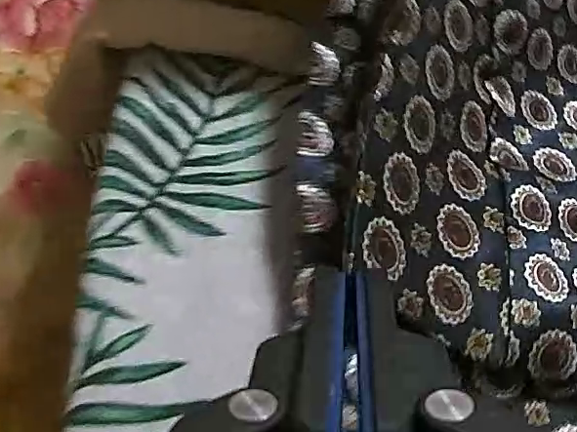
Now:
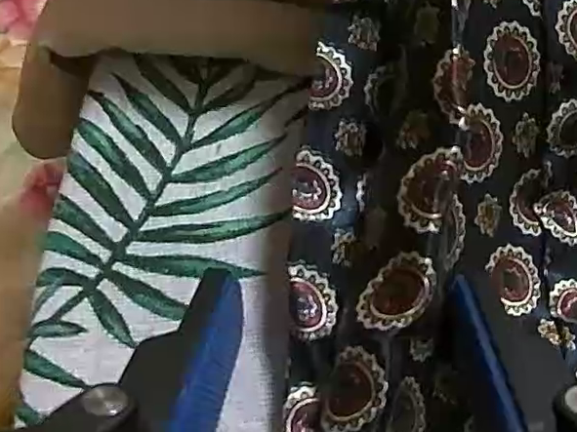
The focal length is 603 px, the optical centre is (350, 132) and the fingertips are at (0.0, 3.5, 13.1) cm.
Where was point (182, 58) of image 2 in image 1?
[202, 56]
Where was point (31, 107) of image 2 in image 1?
[65, 92]
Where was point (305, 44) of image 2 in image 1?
[298, 50]
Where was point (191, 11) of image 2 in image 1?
[213, 19]
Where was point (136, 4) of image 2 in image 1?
[169, 11]
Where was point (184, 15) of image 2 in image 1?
[207, 22]
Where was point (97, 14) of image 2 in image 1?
[137, 17]
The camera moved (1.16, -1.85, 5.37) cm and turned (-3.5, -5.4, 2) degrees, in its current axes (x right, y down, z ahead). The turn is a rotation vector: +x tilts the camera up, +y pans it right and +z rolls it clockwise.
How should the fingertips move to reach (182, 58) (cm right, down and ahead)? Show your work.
Match in image 1: (202, 56)
Lens distortion: small
With the camera's turn undone = (202, 56) rotated by (3.5, 5.4, -2) degrees = (257, 24)
Shift in x = 257 - 182 = 75 px
Pixels from centre = 257 - 350 = -93 px
Depth = (focal length · move right - pixels from centre · move ahead) / shift = (603 · 1.16 - (-93) · 5.37) / 75 = (699.48 - (-499.41)) / 75 = 1198.89 / 75 = 16.0 cm
Right of the camera = (x - centre x) · depth / focal length = (182 - 350) · 16.0 / 603 = -4.5 cm
Down from the camera = (y - centre y) · depth / focal length = (58 - 132) · 16.0 / 603 = -2.0 cm
Offset = (right, down, depth) - fingertips = (-4.5, -2.0, 16.0) - (0.0, 3.5, 13.1) = (-4.5, -5.5, 2.9) cm
Is that point where the fingertips would close? no
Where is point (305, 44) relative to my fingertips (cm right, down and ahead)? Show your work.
Match in image 1: (298, 50)
Lens distortion: small
With the camera's turn undone = (298, 50) rotated by (3.5, 5.4, -2) degrees = (351, 13)
Shift in x = 351 - 305 = 46 px
Pixels from centre = 351 - 350 = 1 px
Depth = (focal length · move right - pixels from centre · move ahead) / shift = (603 · 1.16 - 1 · 5.37) / 46 = (699.48 - 5.37) / 46 = 694.11 / 46 = 15.1 cm
Right of the camera = (x - centre x) · depth / focal length = (305 - 350) · 15.1 / 603 = -1.1 cm
Down from the camera = (y - centre y) · depth / focal length = (44 - 132) · 15.1 / 603 = -2.2 cm
Offset = (right, down, depth) - fingertips = (-1.1, -2.2, 15.1) - (0.0, 3.5, 13.1) = (-1.1, -5.7, 2.0) cm
Is that point where the fingertips would close? no
